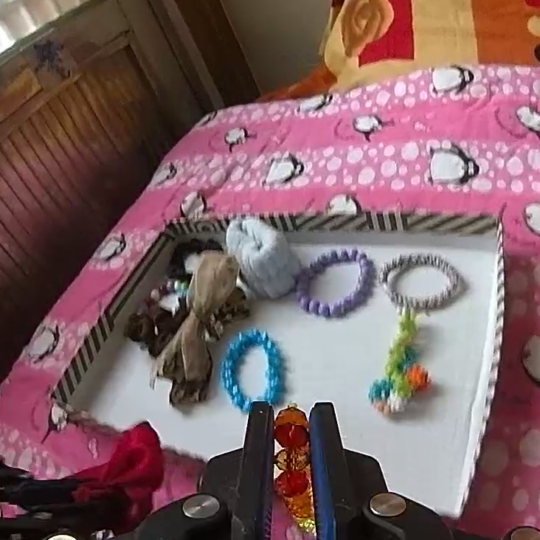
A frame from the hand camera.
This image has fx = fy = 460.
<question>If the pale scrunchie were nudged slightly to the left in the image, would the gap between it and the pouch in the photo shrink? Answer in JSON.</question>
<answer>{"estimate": "yes"}</answer>
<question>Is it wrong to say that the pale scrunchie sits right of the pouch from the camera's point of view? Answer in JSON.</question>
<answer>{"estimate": "no"}</answer>
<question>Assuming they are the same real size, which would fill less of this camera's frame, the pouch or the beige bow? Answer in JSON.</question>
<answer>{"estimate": "the beige bow"}</answer>
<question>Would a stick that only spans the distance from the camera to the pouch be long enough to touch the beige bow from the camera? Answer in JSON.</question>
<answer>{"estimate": "no"}</answer>
